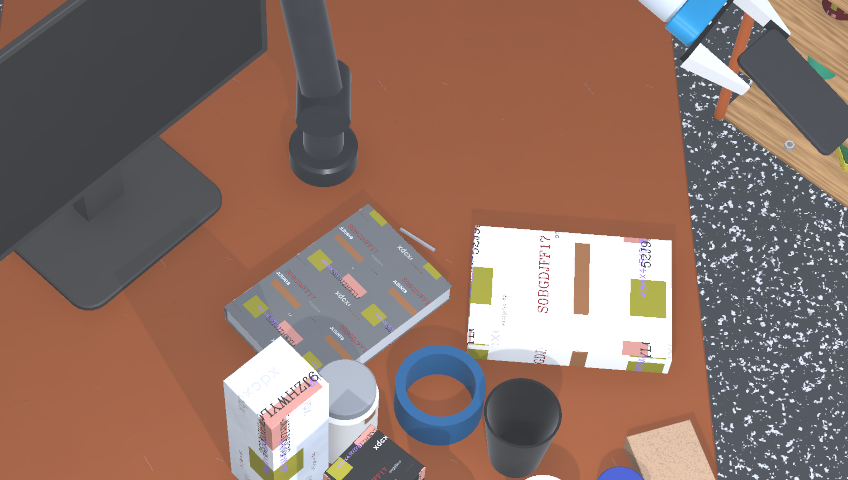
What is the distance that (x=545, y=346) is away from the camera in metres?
2.107

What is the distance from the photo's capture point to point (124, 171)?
222.9 centimetres

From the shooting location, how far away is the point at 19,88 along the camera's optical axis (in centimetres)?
189.2

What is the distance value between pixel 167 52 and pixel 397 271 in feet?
1.158

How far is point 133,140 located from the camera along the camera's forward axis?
2.131 meters

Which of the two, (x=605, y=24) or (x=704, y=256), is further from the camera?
(x=704, y=256)

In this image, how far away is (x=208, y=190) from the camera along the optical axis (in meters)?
2.221

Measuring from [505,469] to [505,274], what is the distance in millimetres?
234

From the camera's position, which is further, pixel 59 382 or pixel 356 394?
pixel 59 382

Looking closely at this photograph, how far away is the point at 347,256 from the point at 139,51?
335mm

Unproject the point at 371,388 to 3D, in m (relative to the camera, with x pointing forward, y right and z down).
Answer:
(1.969, -0.054, 0.152)

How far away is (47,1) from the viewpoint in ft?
7.766

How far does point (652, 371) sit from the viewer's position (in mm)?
2132

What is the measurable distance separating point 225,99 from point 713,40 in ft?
4.821

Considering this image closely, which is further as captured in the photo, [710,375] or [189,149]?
[710,375]

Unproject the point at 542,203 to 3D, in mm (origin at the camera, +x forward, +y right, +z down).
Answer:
(2244, 139, -43)

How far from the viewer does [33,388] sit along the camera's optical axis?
2.088 metres
